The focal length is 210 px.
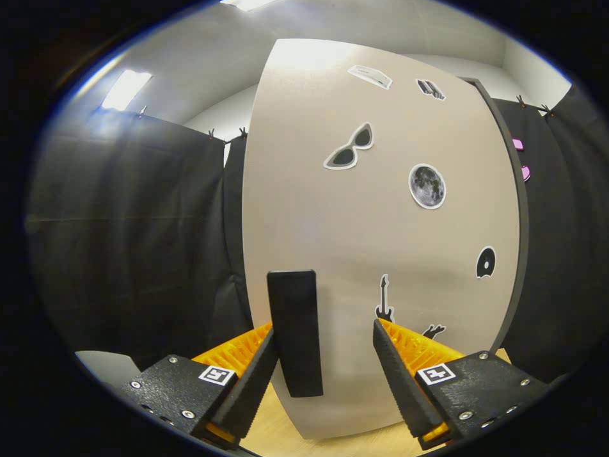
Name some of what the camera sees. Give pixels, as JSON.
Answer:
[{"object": "shoe cabinet door", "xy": [377, 221]}]

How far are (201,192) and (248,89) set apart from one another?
1496 millimetres

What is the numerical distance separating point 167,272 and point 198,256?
204mm

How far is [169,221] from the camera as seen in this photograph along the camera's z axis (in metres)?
0.848

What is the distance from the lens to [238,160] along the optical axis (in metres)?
1.166

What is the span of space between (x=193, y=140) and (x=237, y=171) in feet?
1.181

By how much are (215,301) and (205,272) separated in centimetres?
17.9

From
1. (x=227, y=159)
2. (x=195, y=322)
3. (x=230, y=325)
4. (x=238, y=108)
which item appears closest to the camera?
(x=195, y=322)

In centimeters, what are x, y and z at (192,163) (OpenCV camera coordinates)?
(-62.6, -40.8, 98.7)

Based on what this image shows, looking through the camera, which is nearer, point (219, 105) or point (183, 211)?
point (183, 211)

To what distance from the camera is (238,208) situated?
1107 millimetres

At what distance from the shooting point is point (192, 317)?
83.2cm

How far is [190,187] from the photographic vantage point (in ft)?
3.207

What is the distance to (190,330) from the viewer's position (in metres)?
0.790

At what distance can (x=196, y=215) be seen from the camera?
0.994 meters

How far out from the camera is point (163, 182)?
0.830 metres

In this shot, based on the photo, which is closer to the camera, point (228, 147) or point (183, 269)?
point (183, 269)

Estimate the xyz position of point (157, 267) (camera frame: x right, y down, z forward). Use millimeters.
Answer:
(-664, 184, 751)
